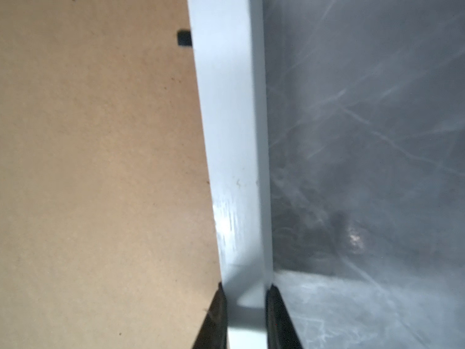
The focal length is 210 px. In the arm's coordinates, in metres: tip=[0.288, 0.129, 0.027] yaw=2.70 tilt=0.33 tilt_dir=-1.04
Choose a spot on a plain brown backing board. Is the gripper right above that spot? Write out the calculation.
Plain brown backing board: pixel (77, 266)
Spot straight below the gripper: (249, 277)
Offset right in the image ~ -0.106 m
Offset up in the image ~ -0.009 m, after correcting for the viewing angle (in raw pixels, the point is above the landing spot)
Image right, in the arm's axes = (cos(yaw), sin(yaw)) = (cos(2.70), sin(2.70)) = (-0.904, 0.427)
Image up, in the arm's axes = (-sin(yaw), cos(yaw)) = (-0.427, -0.904)
Move = offset right * image right + offset up * image up = -0.106 * (-0.904, 0.427) + (-0.009) * (-0.427, -0.904) = (0.100, -0.037) m
Goal = tip + move = (0.288, 0.129) + (0.100, -0.037) = (0.388, 0.092) m
Length of the move = sqrt(0.100**2 + (-0.037)**2) = 0.107 m
Lined up (within 0.02 m)? 0.107 >= 0.02, so no
